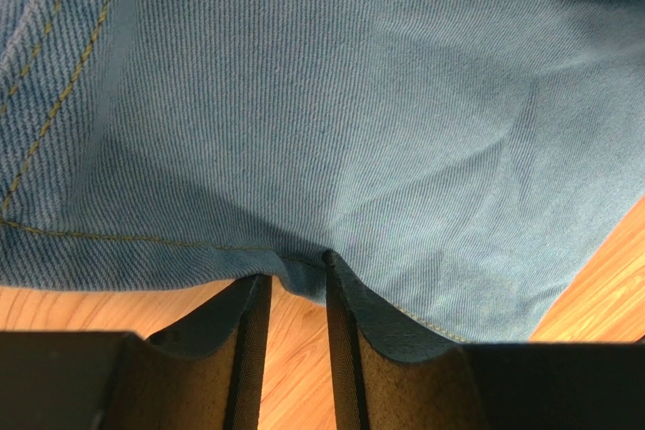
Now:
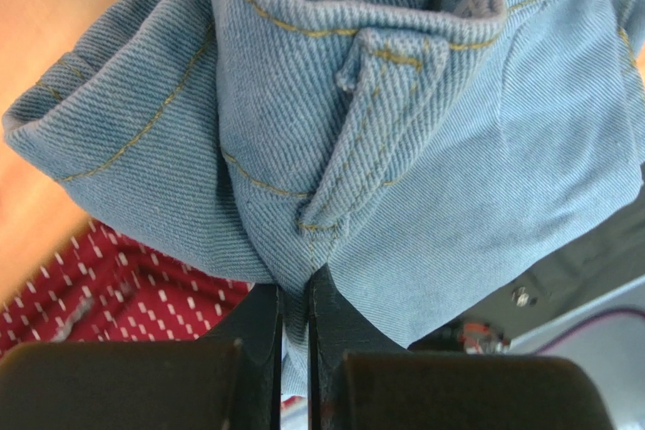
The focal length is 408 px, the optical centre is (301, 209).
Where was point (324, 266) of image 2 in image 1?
moved
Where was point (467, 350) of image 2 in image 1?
on the gripper
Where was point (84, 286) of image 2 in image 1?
out of view
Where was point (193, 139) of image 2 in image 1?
out of view
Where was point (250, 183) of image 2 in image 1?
out of view
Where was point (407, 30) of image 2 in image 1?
out of view
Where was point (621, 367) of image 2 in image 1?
out of view
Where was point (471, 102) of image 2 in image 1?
out of view
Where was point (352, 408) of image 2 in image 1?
on the gripper
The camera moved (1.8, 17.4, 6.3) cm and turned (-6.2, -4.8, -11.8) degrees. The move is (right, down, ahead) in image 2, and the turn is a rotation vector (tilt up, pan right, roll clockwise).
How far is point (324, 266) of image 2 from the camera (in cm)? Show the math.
In image 1: it moved, so can't triangulate
Estimated depth: about 11.8 cm
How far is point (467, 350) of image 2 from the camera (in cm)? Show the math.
In image 1: it moves with the camera, so can't triangulate
Estimated depth: about 3.3 cm
